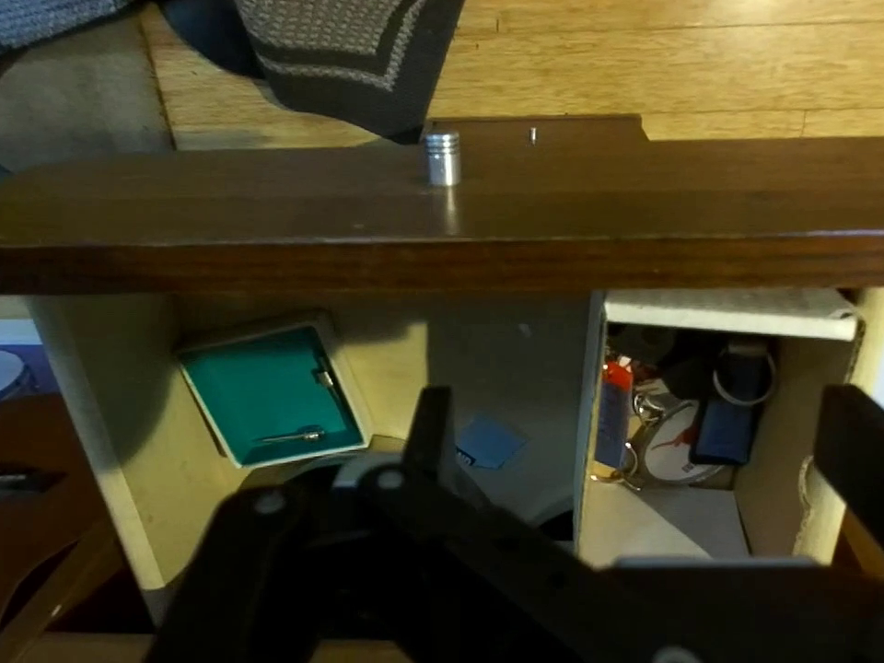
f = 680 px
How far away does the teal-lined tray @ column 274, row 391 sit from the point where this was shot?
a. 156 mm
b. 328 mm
b
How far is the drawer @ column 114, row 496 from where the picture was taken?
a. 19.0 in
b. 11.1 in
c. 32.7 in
b
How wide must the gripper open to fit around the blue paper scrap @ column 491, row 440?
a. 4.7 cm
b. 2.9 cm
b
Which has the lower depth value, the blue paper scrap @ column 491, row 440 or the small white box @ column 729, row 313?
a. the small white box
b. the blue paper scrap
a
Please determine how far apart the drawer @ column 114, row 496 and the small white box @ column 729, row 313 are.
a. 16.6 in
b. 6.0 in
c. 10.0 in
c
